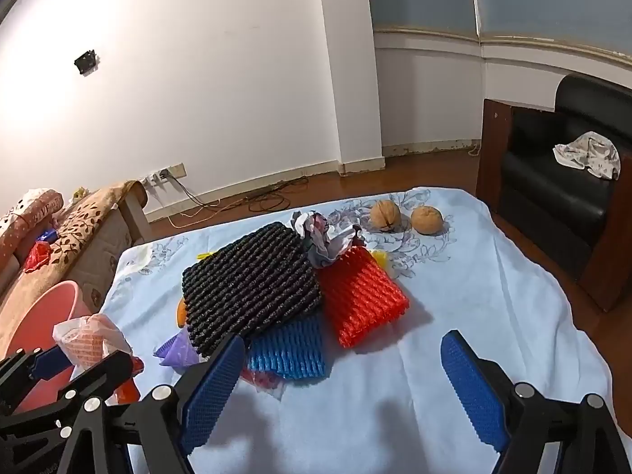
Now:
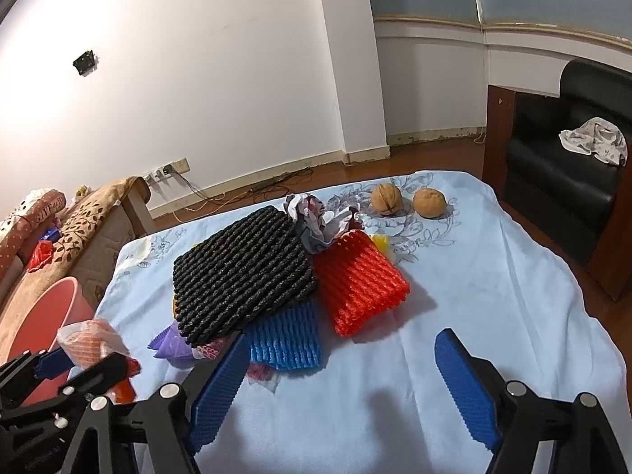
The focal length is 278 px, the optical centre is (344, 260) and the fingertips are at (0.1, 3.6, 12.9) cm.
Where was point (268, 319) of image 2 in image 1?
[276, 331]
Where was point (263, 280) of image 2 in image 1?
[272, 294]
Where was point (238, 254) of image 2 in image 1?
[248, 268]
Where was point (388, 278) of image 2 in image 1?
[389, 294]
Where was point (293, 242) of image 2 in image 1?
[301, 259]
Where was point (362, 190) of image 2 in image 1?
[362, 206]
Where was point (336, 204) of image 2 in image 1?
[336, 219]
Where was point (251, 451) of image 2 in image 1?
[258, 456]
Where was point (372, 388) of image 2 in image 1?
[373, 397]
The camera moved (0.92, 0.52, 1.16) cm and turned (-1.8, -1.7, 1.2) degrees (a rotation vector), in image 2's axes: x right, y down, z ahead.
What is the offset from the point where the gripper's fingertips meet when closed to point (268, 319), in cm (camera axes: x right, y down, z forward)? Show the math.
In image 1: (276, 331)
Lens distortion: small
Corrected for the turn = (276, 331) rotated by (1.8, 1.7, -1.2) degrees = (287, 323)
Parallax in x = 287 - 268 = 19 px
Pixels from centre = 287 - 344 = -57 px
Depth = (focal length · move right - pixels from centre · move ahead) / parallax = (278 · 0.92 - (-57) · 1.16) / 19 = (255.76 - (-66.12)) / 19 = 321.88 / 19 = 16.9 cm
Right of the camera ≈ -4.8 cm
Down from the camera ≈ 3.7 cm
From the fingertips = (right, down, depth) - fingertips = (-4.8, 3.7, 16.9) - (0.1, 3.6, 12.9) = (-4.9, 0.1, 4.0) cm
Between the fingers? no
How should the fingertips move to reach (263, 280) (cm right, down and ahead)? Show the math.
In image 1: (272, 294)
Lens distortion: small
Corrected for the turn = (272, 294) rotated by (1.8, 1.7, -1.2) degrees = (282, 286)
Parallax in x = 282 - 263 = 19 px
Pixels from centre = 282 - 344 = -62 px
Depth = (focal length · move right - pixels from centre · move ahead) / parallax = (278 · 0.92 - (-62) · 1.16) / 19 = (255.76 - (-71.92)) / 19 = 327.68 / 19 = 17.2 cm
Right of the camera ≈ -5.2 cm
Down from the camera ≈ 1.3 cm
From the fingertips = (right, down, depth) - fingertips = (-5.2, 1.3, 17.2) - (0.1, 3.6, 12.9) = (-5.3, -2.3, 4.3) cm
Between the fingers? no
